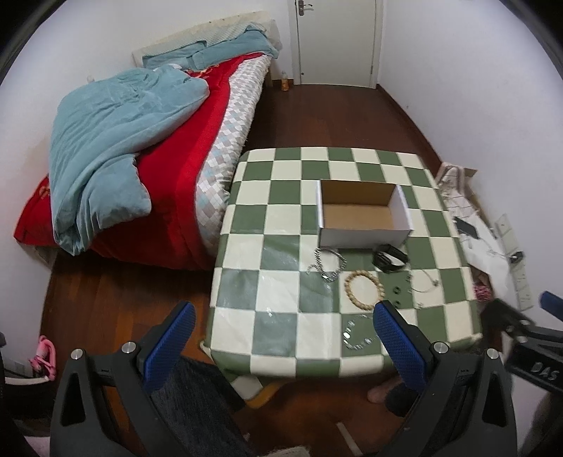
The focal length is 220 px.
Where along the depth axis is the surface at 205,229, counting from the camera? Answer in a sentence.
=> The camera's distance to the surface at 205,229 comes out to 54.0 centimeters.
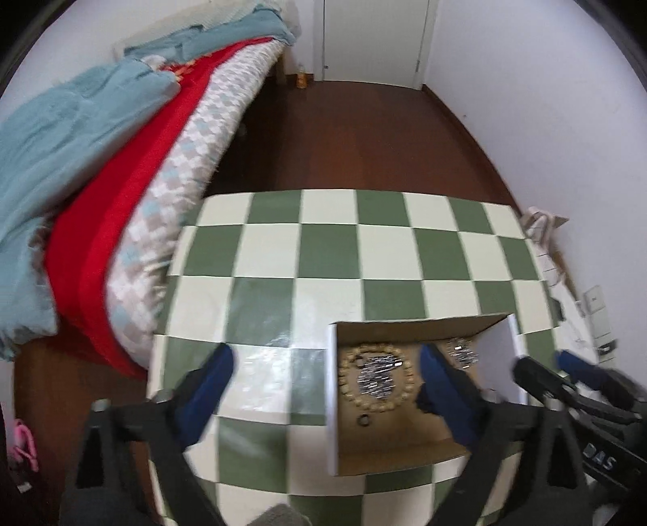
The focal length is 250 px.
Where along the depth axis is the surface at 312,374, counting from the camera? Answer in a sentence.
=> The camera's distance to the surface at 312,374 comes out to 23.5 centimeters.
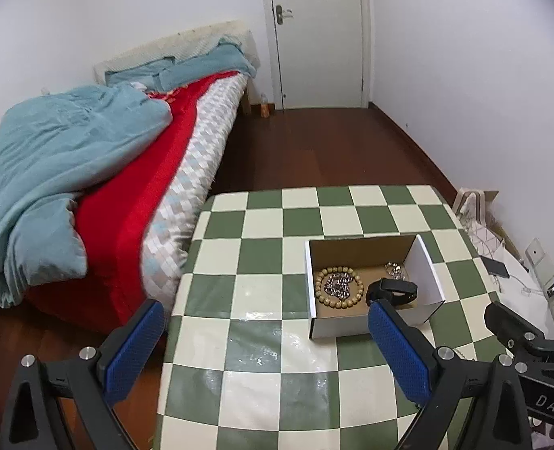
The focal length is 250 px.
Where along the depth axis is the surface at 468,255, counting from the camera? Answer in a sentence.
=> The camera's distance to the surface at 468,255 comes out to 38.1 centimeters.
